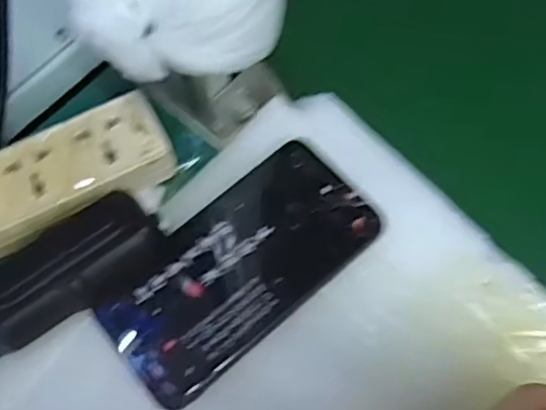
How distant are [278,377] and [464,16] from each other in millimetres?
679

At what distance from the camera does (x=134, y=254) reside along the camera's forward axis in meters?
0.318

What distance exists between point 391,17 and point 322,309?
0.649 meters

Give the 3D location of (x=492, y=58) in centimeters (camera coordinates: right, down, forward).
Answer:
(28.6, -19.2, 82.2)

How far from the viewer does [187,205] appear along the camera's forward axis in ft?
1.137

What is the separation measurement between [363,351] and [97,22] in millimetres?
211

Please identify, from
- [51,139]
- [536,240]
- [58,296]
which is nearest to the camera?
[58,296]

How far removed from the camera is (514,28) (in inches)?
31.98

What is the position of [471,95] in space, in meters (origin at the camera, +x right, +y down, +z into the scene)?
(0.263, -0.147, 0.838)

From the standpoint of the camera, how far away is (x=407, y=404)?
0.317m

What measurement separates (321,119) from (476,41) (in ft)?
1.832

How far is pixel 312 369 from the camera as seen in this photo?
1.055 ft

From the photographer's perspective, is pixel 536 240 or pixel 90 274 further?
pixel 536 240

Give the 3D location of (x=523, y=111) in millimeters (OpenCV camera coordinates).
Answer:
(315, -119, 797)

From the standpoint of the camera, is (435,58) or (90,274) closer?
(90,274)

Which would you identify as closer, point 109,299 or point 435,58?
point 109,299

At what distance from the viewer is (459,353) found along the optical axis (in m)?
0.320

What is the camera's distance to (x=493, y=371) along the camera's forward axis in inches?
12.39

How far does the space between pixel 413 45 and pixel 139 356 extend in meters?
0.692

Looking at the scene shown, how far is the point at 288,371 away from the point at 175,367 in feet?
0.195

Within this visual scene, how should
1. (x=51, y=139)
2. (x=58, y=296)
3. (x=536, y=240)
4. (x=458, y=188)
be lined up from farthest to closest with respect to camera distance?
1. (x=458, y=188)
2. (x=536, y=240)
3. (x=51, y=139)
4. (x=58, y=296)

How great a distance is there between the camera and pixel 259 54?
30.7 cm

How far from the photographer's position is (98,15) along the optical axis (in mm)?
266
